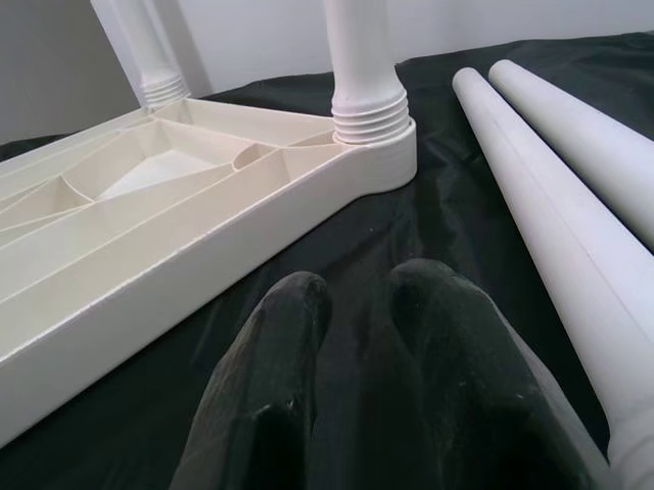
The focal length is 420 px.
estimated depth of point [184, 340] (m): 0.168
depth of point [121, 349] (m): 0.162
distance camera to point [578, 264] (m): 0.120
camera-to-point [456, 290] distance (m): 0.076
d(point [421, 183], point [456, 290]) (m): 0.163
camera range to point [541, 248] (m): 0.136
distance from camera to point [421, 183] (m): 0.231
